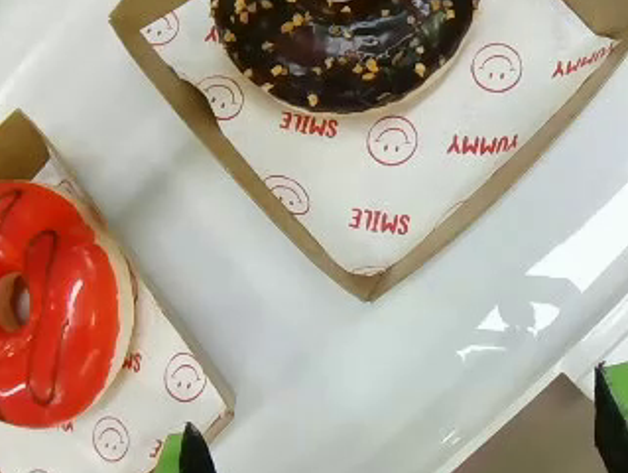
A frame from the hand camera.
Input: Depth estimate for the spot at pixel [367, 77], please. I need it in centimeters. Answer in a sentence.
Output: From where the picture was taken, the spot at pixel [367, 77] is about 22.1 cm away.
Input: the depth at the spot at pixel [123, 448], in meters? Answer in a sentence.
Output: The camera sees the spot at pixel [123, 448] at a depth of 0.261 m.
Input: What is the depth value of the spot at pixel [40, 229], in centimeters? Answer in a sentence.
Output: From the viewpoint of this photo, the spot at pixel [40, 229] is 24.3 cm away.
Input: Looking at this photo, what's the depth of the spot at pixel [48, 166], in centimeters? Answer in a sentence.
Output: The z-distance from the camera to the spot at pixel [48, 166] is 26.8 cm.
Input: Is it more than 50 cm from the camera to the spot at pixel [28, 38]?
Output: no
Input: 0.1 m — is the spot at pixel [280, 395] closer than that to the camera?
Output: no
